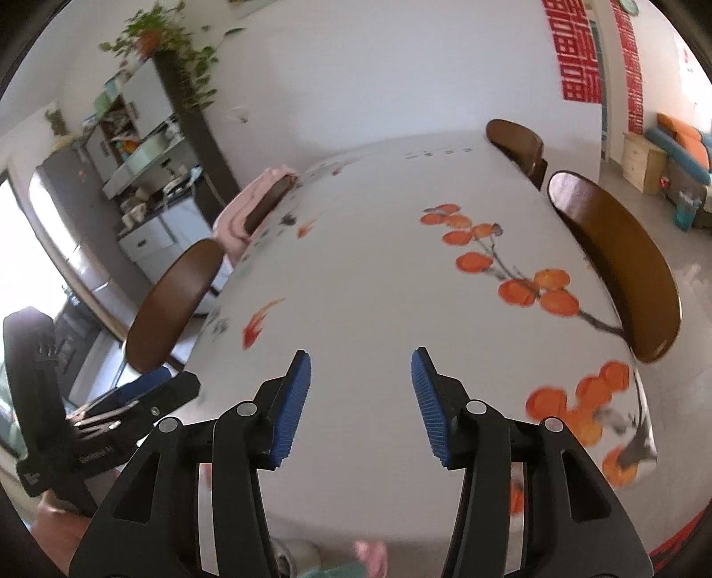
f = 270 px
Question: how far away is the surface at [499, 181] from the camera in this shot
Answer: 560 mm

Question: closest to cam between the surface at [570, 332] and the surface at [284, 405]?
Answer: the surface at [284, 405]

Question: How far from the camera would you say the surface at [546, 271] is?
Answer: 336 mm

Question: Compute the depth of the surface at [498, 187] in camera coordinates.
Answer: 541 mm

Question: I'm trying to tell which is farther from the camera, the surface at [425, 277] or the surface at [139, 258].
Answer: the surface at [139, 258]

Question: Please give distance of the surface at [284, 405] from the surface at [499, 181].
Answer: 668 mm

Question: I need the actual distance from the surface at [425, 277] to the surface at [546, 271], not the on-screen one.
Answer: 189 mm

Question: Can you measure the surface at [570, 332] to the surface at [139, 258]?
Answer: 2047 mm

